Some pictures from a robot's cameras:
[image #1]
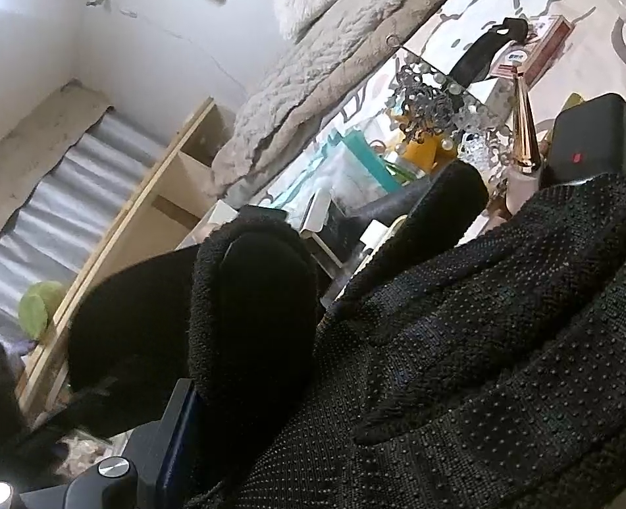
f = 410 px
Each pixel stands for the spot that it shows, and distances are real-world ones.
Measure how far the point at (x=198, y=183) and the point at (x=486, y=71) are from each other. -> roughly 1.17 m
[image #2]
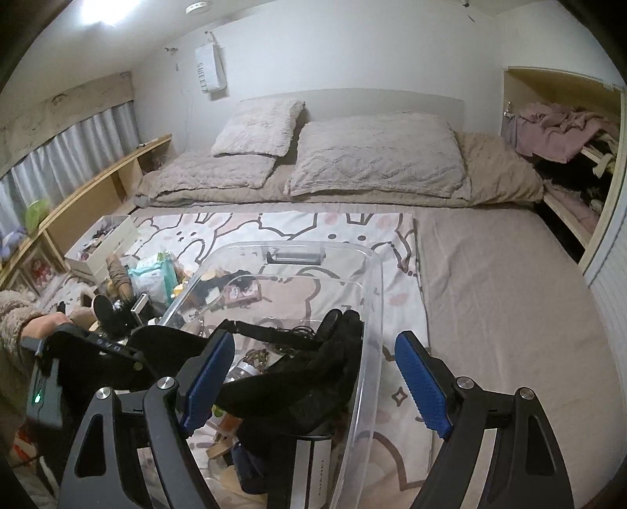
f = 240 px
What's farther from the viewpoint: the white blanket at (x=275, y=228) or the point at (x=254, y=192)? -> the point at (x=254, y=192)
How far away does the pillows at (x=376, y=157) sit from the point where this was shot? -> roughly 0.79 m
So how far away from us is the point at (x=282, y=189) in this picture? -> roughly 0.90 m
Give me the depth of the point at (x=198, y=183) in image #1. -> roughly 1.36 m
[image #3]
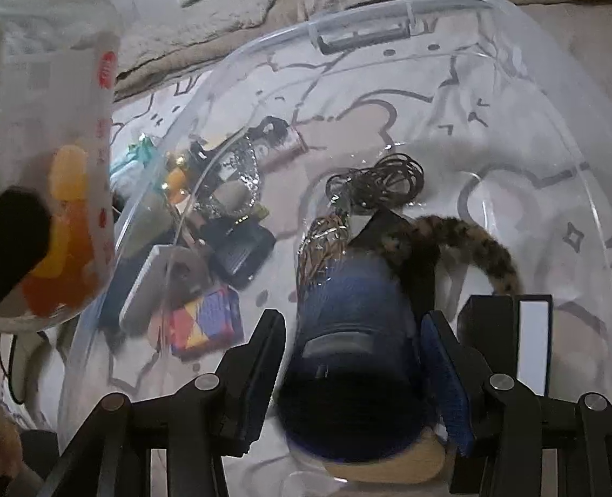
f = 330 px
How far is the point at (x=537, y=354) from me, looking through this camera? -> roughly 0.14 m
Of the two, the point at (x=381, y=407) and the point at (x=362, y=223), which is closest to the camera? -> the point at (x=381, y=407)
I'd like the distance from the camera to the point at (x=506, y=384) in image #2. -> roughly 0.30 m
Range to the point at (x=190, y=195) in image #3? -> roughly 0.47 m
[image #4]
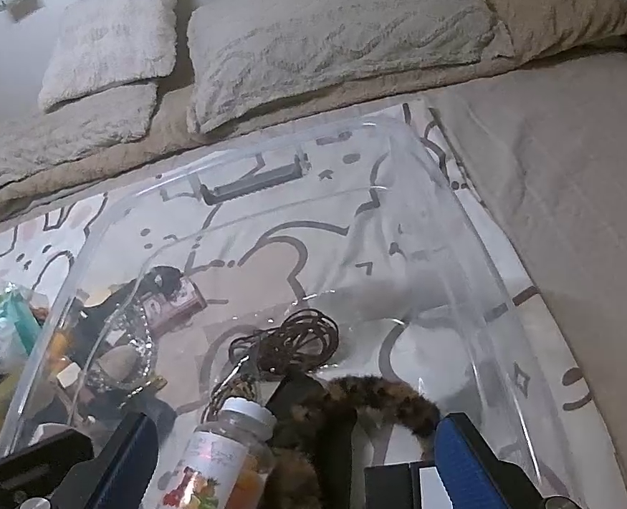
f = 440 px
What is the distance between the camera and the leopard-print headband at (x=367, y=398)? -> roughly 0.35 m
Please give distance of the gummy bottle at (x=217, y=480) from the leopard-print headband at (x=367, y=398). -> roughly 0.14 m
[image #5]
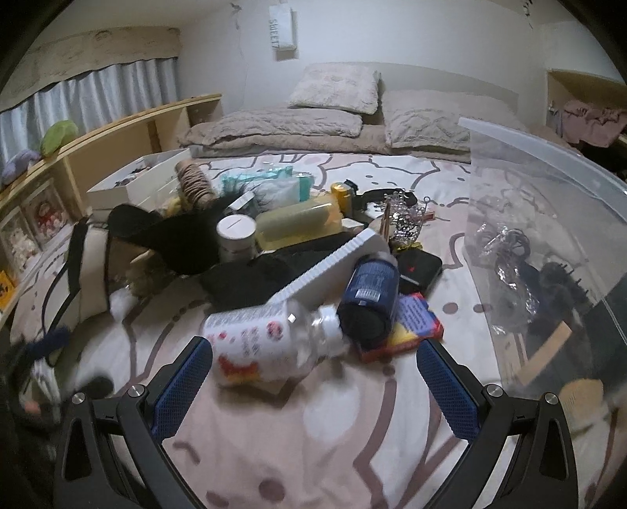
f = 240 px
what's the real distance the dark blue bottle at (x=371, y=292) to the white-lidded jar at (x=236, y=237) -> roughly 0.17 m
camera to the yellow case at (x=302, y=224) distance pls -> roughly 0.32 m
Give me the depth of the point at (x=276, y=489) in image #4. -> roughly 0.28 m
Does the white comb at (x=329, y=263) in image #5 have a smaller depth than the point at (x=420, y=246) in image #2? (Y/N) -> Y
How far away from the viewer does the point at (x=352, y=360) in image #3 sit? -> roughly 0.08 m
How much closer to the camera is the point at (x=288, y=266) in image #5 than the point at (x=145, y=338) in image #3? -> 0.12 m
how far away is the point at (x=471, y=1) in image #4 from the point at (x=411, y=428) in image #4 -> roughly 0.85 m
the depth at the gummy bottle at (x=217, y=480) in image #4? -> roughly 0.26 m
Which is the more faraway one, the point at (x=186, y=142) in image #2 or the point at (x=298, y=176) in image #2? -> the point at (x=186, y=142) in image #2
